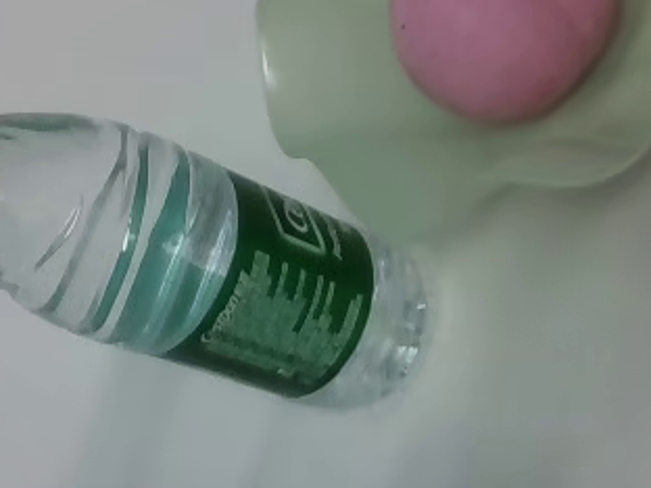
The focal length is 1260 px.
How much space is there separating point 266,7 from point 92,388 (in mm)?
202

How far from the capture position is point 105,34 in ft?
2.081

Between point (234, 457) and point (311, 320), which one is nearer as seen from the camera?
point (311, 320)

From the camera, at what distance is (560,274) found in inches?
14.34

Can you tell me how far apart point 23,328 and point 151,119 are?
11.9 cm

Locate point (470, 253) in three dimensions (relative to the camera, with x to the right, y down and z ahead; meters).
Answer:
(0.045, 0.003, 0.394)

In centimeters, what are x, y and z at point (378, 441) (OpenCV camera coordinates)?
(1.7, 6.3, 39.8)

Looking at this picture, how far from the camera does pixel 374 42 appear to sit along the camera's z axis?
41.2cm

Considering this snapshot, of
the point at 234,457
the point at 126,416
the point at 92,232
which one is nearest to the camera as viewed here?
the point at 92,232

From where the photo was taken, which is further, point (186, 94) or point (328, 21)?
point (186, 94)

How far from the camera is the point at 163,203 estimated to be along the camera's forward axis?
336 millimetres

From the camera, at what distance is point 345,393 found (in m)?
0.392

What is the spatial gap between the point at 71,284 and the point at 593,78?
6.28 inches

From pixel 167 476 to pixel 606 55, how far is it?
9.01 inches

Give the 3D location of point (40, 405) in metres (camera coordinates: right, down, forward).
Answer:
(-0.128, 0.073, 0.568)

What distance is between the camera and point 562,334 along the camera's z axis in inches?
14.01

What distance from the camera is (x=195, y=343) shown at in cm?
35.2

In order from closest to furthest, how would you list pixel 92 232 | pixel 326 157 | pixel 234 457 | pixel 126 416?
pixel 92 232 → pixel 326 157 → pixel 234 457 → pixel 126 416

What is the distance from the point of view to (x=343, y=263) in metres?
0.372

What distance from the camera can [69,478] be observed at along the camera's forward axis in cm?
53.0

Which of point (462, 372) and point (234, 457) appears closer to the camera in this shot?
point (462, 372)

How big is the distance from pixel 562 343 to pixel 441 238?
0.066 metres

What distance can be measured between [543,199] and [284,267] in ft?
0.271
